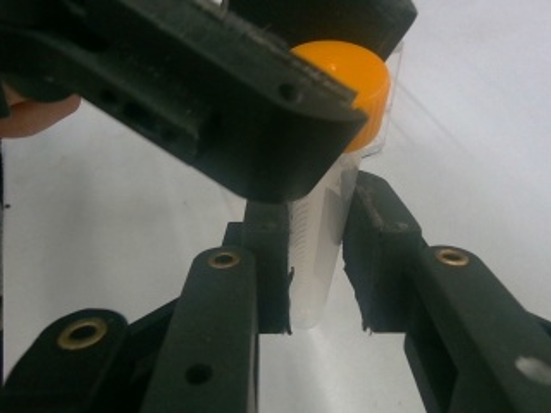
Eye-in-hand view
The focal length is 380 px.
The camera's distance to the cap at column 365, row 78 comes out to 0.059 m.
From where the picture was taken, the spot at column 446, row 119 is about 0.237 m away.
The front-to-back separation from the spot at column 198, row 191 back to the spot at column 393, row 92 is 0.034 m.
The spot at column 198, row 191 and the spot at column 498, row 105 sit about 0.201 m from each other.
The spot at column 462, row 381 appears at a camera distance of 0.052 m.
Straight-line distance, the cap at column 365, row 78 to the spot at column 462, row 381: 0.048 m.
